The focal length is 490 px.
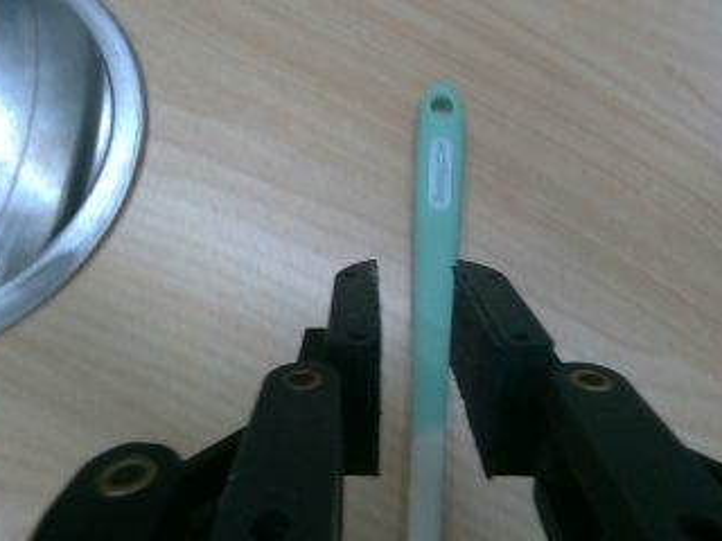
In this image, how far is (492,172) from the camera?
0.158m

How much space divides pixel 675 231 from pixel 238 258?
139 millimetres

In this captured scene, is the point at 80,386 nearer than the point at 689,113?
Yes

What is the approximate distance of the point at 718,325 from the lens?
147 millimetres

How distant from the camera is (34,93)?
16.0 centimetres

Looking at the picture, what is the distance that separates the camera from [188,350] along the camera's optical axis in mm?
144

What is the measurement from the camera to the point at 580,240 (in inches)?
6.03

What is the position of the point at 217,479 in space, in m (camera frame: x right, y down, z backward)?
(-0.019, 0.028, -0.065)

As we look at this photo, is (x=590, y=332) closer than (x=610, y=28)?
Yes

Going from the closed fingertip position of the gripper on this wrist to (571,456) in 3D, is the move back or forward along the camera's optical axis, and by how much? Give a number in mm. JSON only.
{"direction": "back", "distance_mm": 51}

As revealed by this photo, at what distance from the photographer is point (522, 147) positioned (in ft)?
0.527

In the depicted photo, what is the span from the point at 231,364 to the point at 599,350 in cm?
10.9

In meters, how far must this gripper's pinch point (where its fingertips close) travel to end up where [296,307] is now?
0.047

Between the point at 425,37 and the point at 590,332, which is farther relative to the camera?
the point at 425,37

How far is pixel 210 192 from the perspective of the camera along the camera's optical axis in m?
0.156

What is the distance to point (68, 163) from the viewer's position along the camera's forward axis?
0.510 feet

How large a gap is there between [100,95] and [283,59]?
0.061m

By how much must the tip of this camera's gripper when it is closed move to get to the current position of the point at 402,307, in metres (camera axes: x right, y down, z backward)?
(0.001, 0.005, -0.033)

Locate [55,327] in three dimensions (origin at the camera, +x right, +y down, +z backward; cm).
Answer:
(-9.0, 1.7, -14.6)

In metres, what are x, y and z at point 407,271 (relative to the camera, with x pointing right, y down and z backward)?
(0.014, 0.000, -0.151)

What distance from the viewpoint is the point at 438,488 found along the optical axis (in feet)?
0.436

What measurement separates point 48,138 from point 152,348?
0.076 m

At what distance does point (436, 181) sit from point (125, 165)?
98mm

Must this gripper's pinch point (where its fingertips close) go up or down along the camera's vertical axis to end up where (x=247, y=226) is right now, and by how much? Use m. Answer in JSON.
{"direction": "up", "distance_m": 0.020}

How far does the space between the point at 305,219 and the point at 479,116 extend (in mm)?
68
